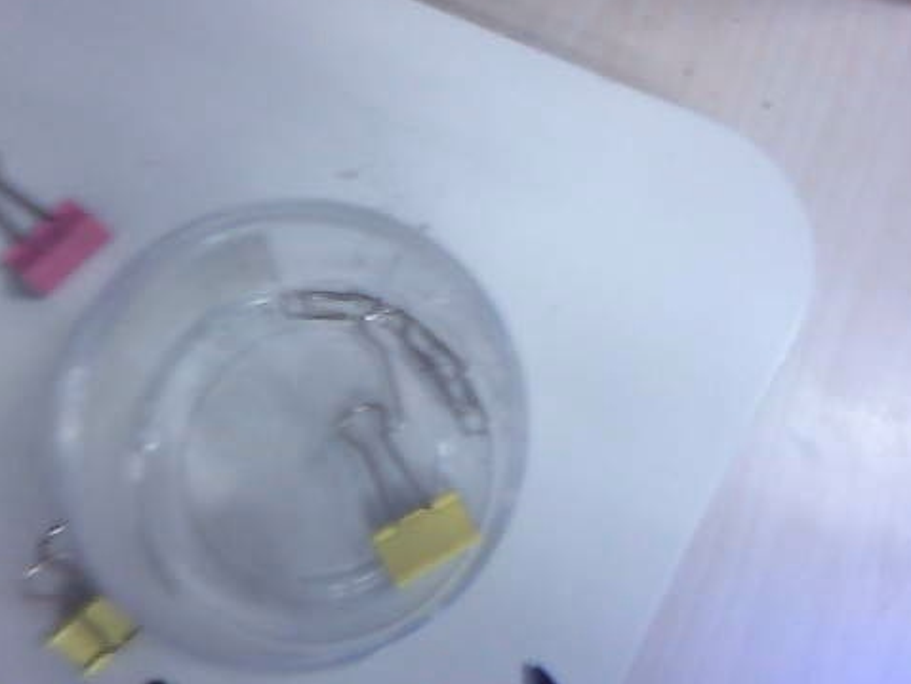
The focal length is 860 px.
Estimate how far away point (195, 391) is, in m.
0.240
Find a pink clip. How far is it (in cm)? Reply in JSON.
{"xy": [50, 244], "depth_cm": 24.1}
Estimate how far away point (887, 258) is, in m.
0.327
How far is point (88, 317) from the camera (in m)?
0.244
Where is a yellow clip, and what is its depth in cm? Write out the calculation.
Location: (424, 536)
Opposite edges: (381, 565), (469, 515)
Apparent span = √((469 - 381)² + (565 - 515)²) = 101 px
Physical span ≈ 2.7 cm
Depth = focal length × physical span / apparent span = 860 × 2.7 / 101 = 23.0 cm
